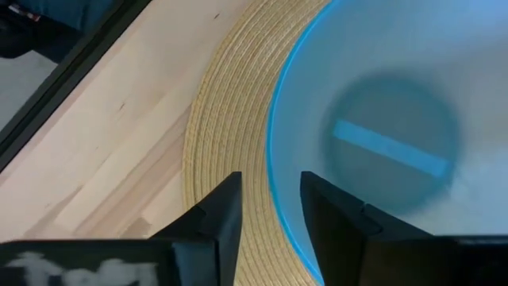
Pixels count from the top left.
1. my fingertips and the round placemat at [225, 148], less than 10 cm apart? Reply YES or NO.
YES.
